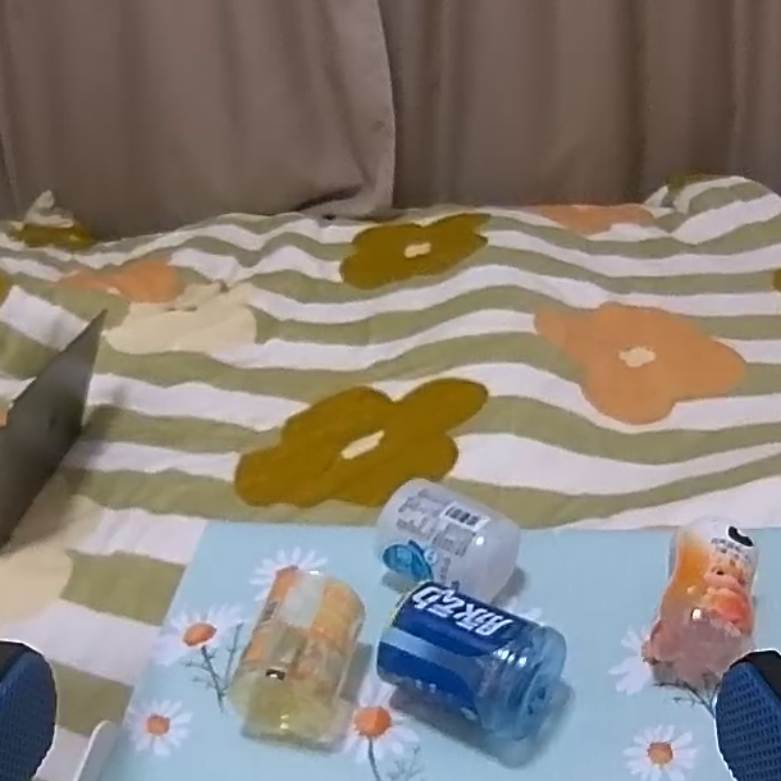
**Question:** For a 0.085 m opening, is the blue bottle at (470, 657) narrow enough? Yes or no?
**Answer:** Yes

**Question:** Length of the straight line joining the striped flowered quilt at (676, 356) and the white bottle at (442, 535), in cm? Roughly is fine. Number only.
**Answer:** 70

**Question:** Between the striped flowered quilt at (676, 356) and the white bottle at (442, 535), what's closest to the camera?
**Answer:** white bottle

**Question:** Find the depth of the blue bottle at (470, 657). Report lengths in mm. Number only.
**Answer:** 390

